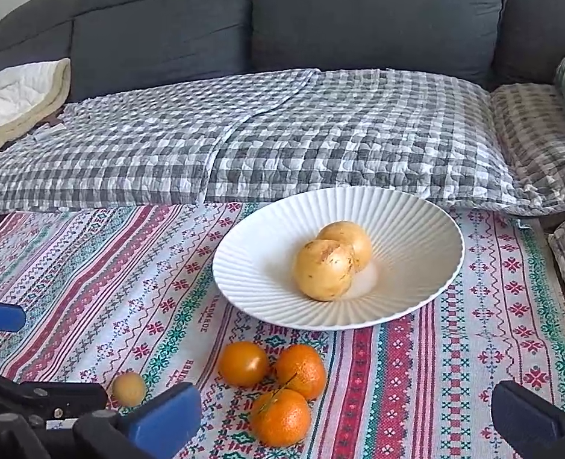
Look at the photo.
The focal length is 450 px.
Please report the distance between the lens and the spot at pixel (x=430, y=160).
47.8 cm.
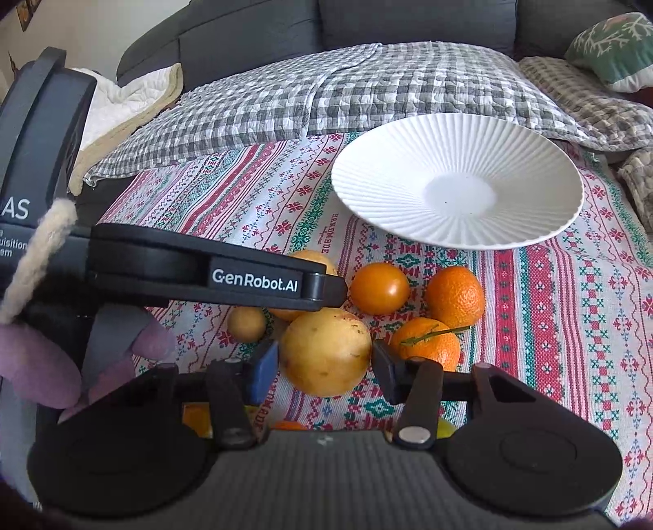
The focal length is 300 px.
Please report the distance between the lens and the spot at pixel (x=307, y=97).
37.1 cm.
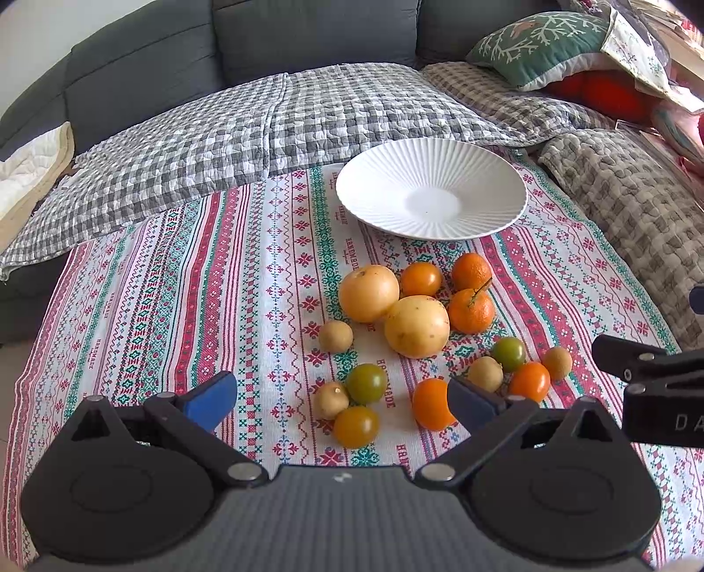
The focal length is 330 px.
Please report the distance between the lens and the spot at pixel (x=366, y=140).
42.6 cm.
